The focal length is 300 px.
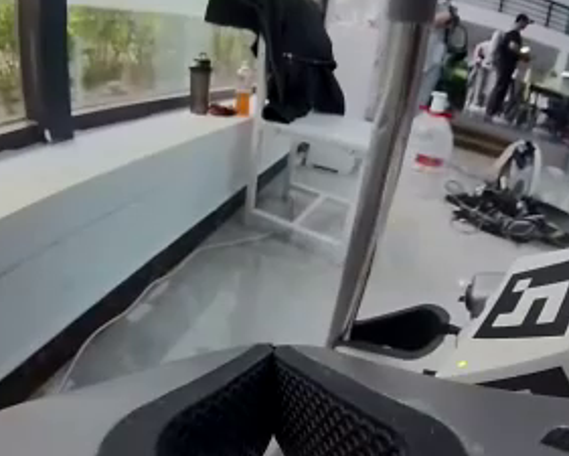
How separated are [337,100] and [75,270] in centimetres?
104.8

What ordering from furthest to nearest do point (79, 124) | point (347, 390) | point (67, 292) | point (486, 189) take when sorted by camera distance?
1. point (486, 189)
2. point (79, 124)
3. point (67, 292)
4. point (347, 390)

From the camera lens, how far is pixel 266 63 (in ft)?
2.807

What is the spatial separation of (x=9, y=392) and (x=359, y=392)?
70.4 centimetres

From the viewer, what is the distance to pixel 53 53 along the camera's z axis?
53.5 centimetres

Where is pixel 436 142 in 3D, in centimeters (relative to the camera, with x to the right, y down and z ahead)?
(81.6, -44.1, 151.6)

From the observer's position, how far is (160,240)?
0.812 meters

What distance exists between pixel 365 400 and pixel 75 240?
620mm

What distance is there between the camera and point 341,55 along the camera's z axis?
147.2cm

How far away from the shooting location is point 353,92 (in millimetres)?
1546

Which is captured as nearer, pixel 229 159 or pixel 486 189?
pixel 229 159

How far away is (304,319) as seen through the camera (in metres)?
0.826

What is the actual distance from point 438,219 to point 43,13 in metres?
1.713

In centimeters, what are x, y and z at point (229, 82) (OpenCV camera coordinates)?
(-28.3, -76.6, 148.1)

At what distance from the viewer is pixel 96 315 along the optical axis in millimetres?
635

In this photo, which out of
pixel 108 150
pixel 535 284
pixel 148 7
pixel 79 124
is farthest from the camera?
pixel 148 7

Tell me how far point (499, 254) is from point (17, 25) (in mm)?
1907

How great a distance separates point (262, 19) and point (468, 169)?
234.7 cm

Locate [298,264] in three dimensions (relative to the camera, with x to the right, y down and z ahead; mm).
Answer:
(48, 123, 1030)

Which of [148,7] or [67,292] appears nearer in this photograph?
[67,292]

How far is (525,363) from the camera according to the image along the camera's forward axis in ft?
0.317

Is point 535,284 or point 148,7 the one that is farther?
point 148,7

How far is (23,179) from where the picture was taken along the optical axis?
0.468m
